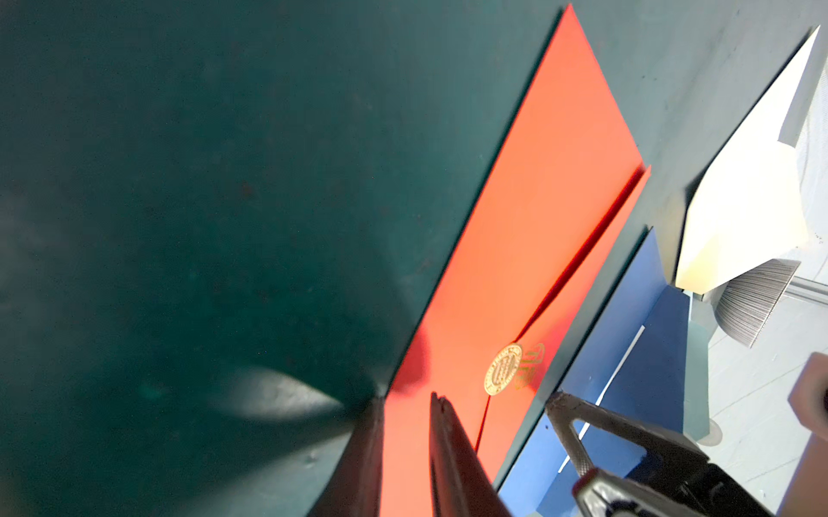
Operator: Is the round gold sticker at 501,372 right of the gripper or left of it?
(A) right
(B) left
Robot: A
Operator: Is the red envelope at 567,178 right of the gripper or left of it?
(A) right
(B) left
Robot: A
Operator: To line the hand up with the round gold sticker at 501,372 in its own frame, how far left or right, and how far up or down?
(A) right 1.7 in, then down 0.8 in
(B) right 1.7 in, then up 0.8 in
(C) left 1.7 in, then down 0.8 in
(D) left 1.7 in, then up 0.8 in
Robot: A
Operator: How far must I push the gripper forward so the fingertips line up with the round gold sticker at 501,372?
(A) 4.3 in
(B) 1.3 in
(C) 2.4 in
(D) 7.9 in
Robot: B
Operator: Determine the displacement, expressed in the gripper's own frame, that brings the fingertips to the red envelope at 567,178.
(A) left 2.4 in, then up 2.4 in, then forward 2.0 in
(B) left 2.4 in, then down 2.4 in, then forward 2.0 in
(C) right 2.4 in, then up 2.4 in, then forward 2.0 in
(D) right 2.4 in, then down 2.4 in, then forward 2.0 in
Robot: C
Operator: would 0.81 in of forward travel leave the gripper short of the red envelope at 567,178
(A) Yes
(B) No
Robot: A
